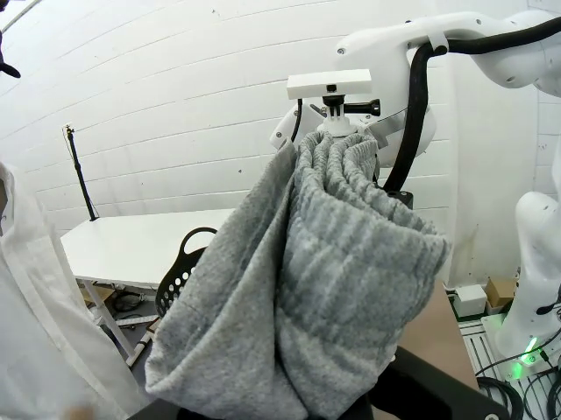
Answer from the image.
What's the depth to the point at column 443, row 200?
A. 107 centimetres
B. 162 centimetres
-> B
depth of the point at column 149, row 165
A. 359 centimetres
B. 182 centimetres
-> B
Give me the depth of the point at column 494, row 297.
A. 278 centimetres
B. 66 centimetres
C. 135 centimetres
D. 32 centimetres
-> C
Camera-to-point at column 145, row 85 range?
A. 739 centimetres
B. 164 centimetres
C. 447 centimetres
D. 270 centimetres
-> B
For the point at column 504, row 233 and the point at column 495, row 96, whose distance to the camera is larger?
A. the point at column 495, row 96
B. the point at column 504, row 233
-> B
